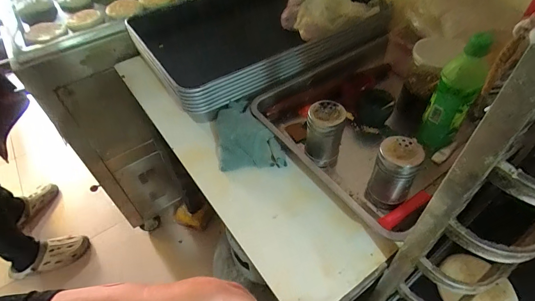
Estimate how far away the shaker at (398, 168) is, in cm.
49.1
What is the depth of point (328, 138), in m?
0.528
